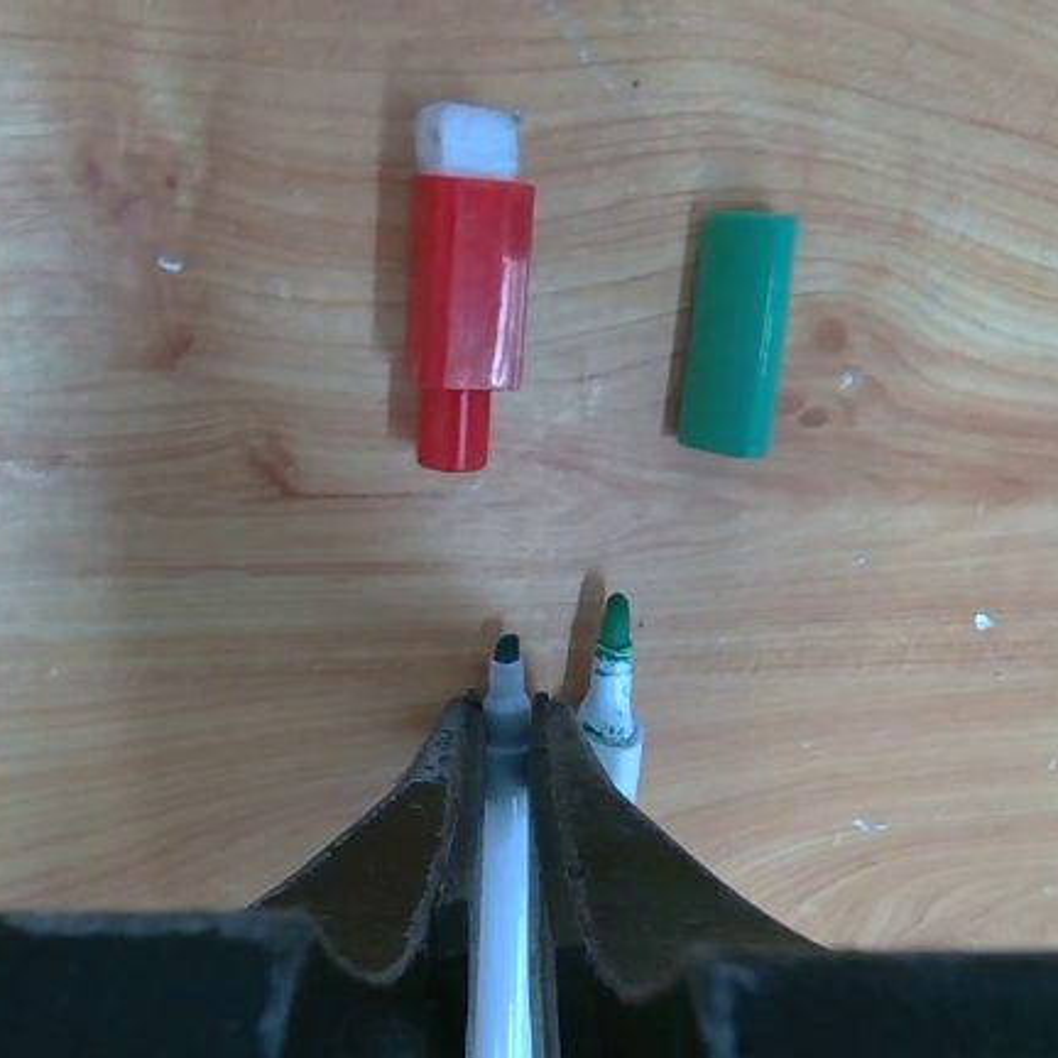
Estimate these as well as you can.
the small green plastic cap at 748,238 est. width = 1.2 centimetres
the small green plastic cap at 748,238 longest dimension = 3.0 centimetres
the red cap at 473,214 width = 1.3 centimetres
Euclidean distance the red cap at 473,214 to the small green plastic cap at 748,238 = 3.7 centimetres
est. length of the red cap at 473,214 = 3.3 centimetres
